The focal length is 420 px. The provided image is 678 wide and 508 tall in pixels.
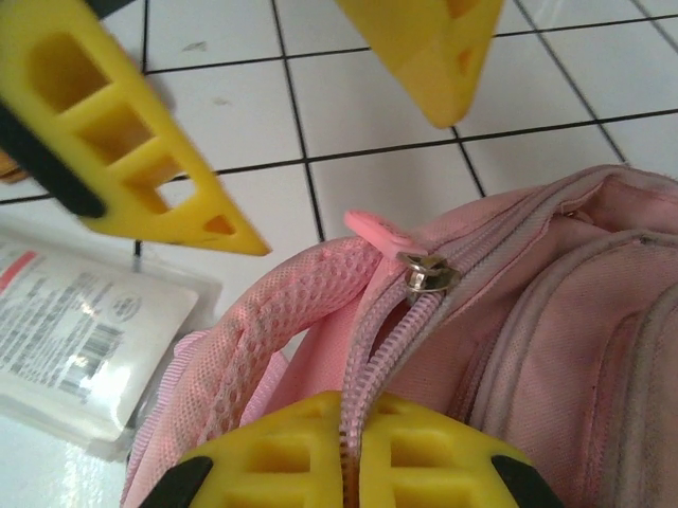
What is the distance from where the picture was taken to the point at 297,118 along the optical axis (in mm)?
276

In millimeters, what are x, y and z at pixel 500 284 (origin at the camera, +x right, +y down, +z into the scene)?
(46, 7, 117)

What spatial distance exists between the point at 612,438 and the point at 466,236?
61 mm

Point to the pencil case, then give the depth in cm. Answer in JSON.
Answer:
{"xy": [424, 370], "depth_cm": 10.5}

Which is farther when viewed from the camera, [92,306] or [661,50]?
[661,50]

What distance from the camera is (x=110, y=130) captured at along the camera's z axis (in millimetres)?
76

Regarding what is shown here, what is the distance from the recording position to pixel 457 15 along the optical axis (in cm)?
9.1

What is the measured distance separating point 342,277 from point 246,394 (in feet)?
0.117

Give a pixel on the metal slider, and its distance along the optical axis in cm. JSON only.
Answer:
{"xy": [424, 273], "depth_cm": 8.8}

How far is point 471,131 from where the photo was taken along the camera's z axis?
0.274m

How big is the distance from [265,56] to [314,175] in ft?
0.381

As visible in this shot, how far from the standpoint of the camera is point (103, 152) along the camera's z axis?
0.256 feet

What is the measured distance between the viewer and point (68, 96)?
75 millimetres

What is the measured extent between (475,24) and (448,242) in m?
0.050

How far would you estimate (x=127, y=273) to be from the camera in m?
0.214

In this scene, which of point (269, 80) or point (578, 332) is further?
point (269, 80)

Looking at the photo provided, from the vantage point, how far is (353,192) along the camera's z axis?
0.816ft

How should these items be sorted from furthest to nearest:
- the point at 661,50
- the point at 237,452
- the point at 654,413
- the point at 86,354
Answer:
the point at 661,50 > the point at 86,354 > the point at 654,413 > the point at 237,452

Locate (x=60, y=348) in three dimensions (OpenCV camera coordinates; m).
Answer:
(-0.127, 0.041, 0.190)
